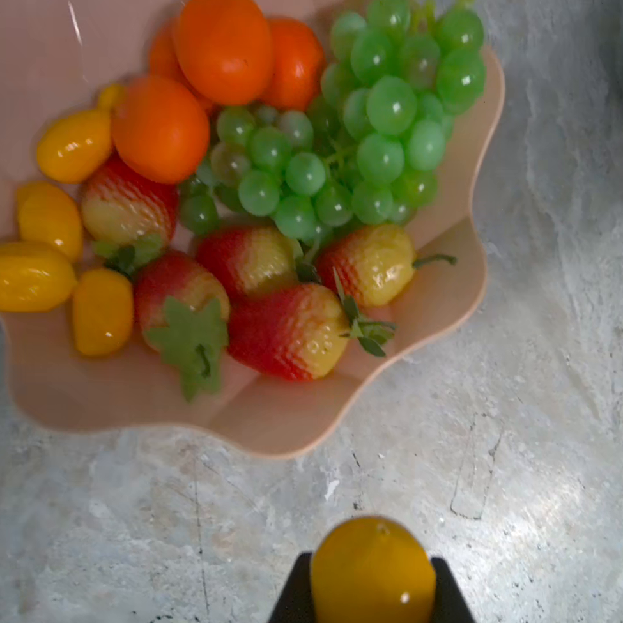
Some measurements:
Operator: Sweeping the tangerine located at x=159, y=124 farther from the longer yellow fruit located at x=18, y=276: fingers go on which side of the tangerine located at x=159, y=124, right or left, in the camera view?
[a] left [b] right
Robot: [a]
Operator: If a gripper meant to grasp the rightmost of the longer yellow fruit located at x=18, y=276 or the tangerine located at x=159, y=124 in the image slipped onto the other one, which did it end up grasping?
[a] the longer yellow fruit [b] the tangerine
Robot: [a]
